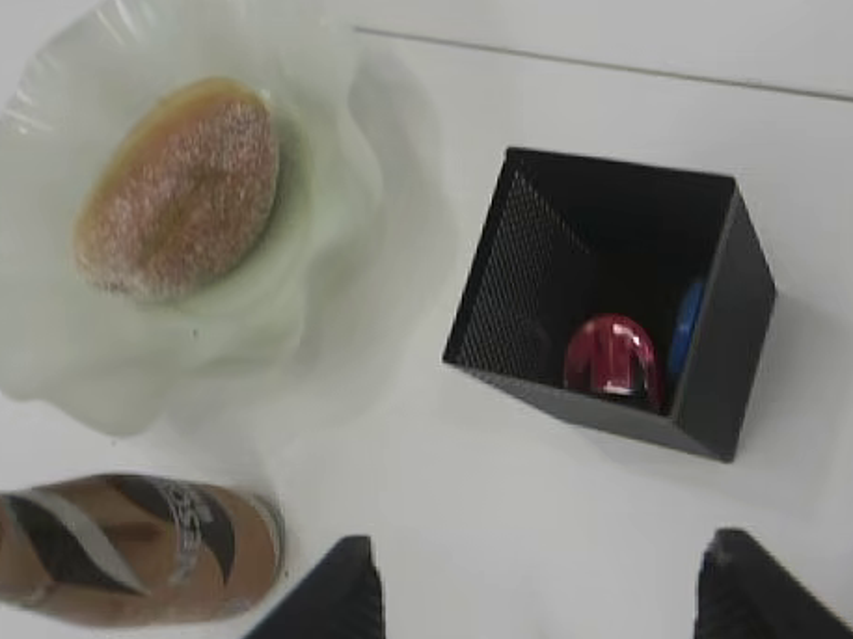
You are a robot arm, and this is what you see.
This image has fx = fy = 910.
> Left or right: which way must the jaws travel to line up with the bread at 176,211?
left
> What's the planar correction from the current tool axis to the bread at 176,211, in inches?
left 5.8, down 1.1
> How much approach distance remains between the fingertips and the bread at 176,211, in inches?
11.3
